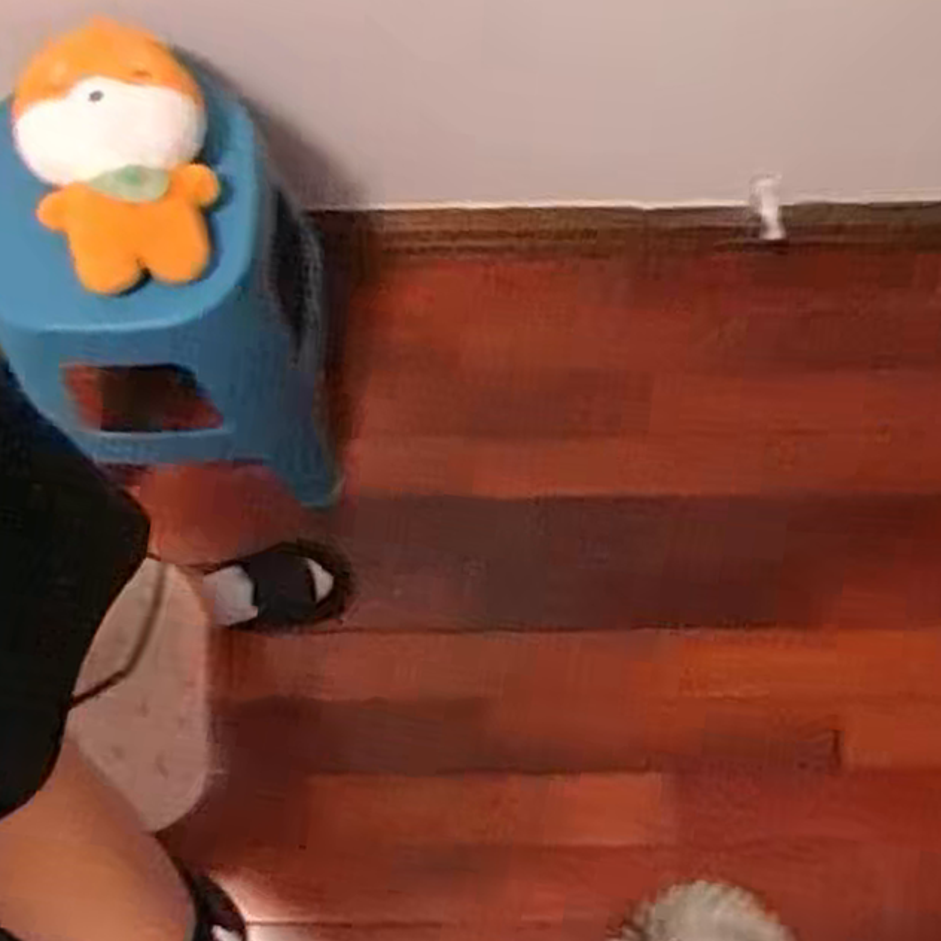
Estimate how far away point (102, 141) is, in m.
0.930
